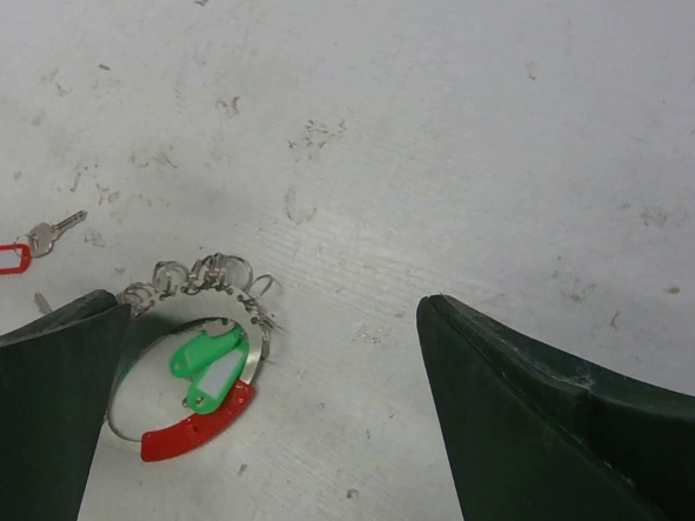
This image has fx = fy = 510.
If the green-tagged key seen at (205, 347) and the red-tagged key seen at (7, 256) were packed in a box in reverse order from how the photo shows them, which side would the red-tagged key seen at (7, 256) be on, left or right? Right
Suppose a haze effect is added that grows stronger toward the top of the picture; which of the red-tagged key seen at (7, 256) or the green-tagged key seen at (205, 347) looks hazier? The red-tagged key
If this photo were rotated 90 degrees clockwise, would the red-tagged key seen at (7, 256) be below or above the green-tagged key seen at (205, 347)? Above
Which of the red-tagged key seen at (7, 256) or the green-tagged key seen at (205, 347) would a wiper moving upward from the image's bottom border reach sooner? The green-tagged key
